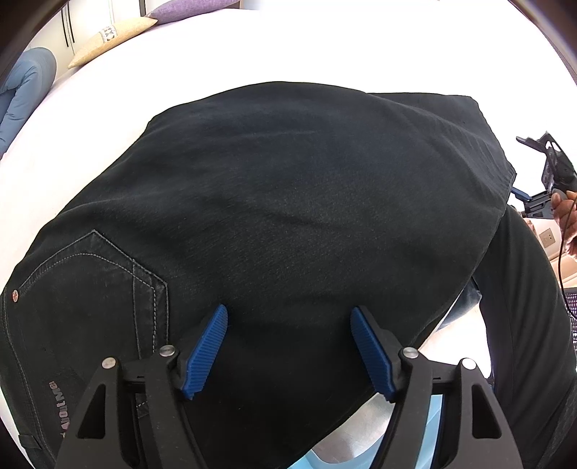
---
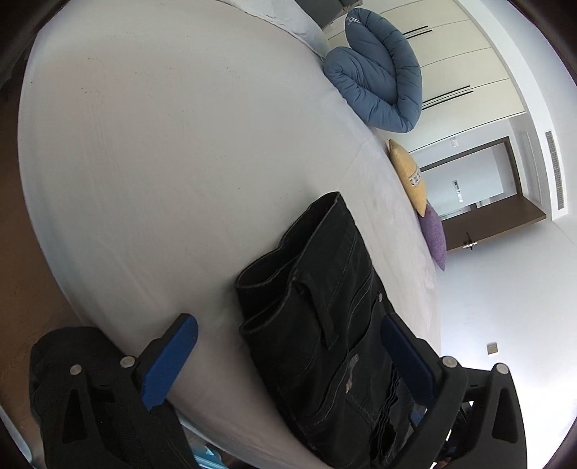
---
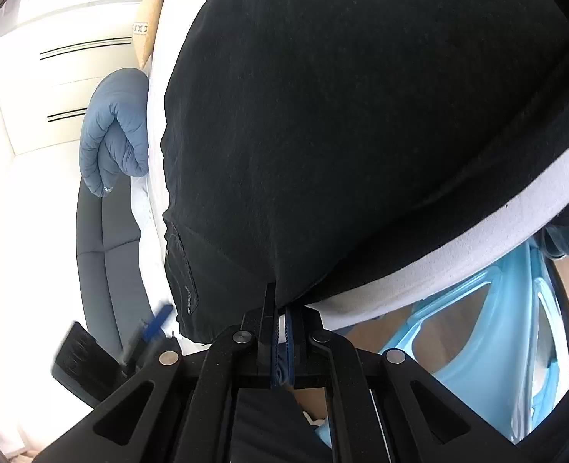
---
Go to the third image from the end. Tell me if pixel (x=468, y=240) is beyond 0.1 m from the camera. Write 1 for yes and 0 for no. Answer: 1
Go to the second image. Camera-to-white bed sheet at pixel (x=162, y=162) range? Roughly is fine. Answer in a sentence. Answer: In camera coordinates, the white bed sheet at pixel (x=162, y=162) has a depth of 0.11 m.
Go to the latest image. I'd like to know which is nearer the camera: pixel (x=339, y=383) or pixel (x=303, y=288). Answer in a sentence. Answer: Between pixel (x=339, y=383) and pixel (x=303, y=288), the one that comes first in depth is pixel (x=339, y=383).
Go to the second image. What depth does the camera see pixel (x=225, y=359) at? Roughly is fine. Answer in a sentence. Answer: From where the picture was taken, pixel (x=225, y=359) is about 0.11 m away.
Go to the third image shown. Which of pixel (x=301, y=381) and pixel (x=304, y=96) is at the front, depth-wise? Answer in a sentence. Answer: Comparing pixel (x=301, y=381) and pixel (x=304, y=96), the smaller distance from the camera belongs to pixel (x=301, y=381).
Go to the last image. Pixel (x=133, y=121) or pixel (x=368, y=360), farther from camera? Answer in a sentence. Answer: Of pixel (x=133, y=121) and pixel (x=368, y=360), the one sitting further away is pixel (x=133, y=121).
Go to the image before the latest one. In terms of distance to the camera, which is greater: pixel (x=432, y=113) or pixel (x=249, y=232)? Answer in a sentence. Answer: Of pixel (x=432, y=113) and pixel (x=249, y=232), the more remote from the camera is pixel (x=432, y=113).
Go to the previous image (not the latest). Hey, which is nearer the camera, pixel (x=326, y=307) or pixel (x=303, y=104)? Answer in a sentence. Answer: Comparing how far pixel (x=326, y=307) and pixel (x=303, y=104) are from the camera, the nearer is pixel (x=326, y=307).
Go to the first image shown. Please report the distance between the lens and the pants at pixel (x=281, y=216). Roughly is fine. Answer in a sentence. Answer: The pants at pixel (x=281, y=216) appear at a camera distance of 0.13 m.
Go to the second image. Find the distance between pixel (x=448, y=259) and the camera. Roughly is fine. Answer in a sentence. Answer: The estimated depth of pixel (x=448, y=259) from the camera is 2.02 m.
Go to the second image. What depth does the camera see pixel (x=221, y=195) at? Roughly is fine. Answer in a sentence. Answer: Along the camera's viewing axis, pixel (x=221, y=195) is 0.14 m out.
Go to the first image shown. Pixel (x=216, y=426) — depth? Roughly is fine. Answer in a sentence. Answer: From the lens, pixel (x=216, y=426) is about 0.10 m away.
